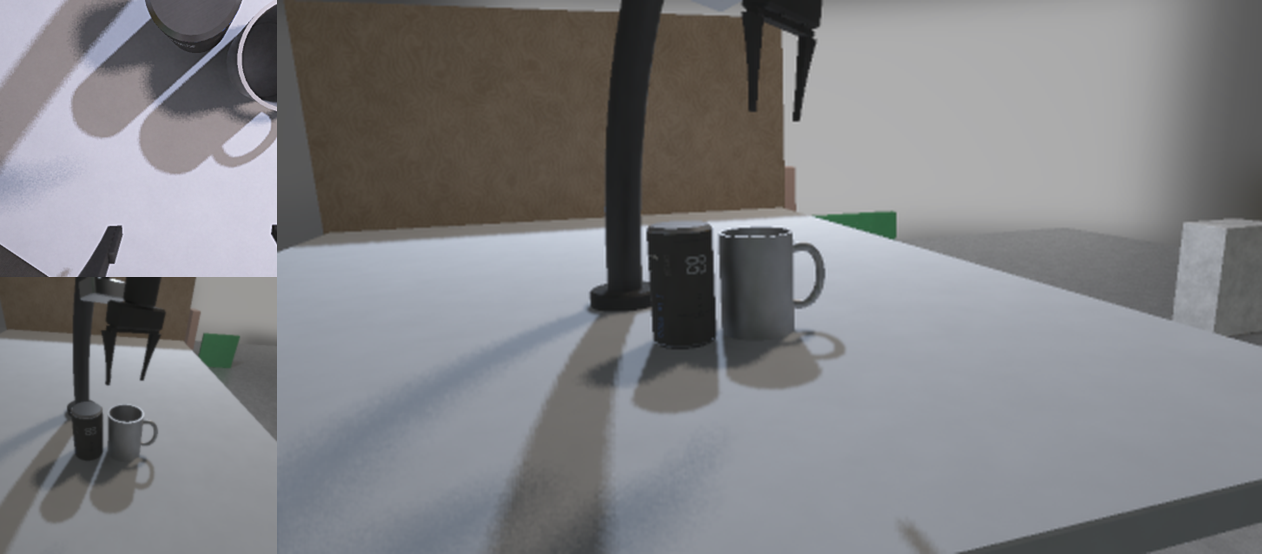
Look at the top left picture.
Input: Is the can within a radius of 9.3 inches around the gripper fingertips? Return a boolean.
Output: true
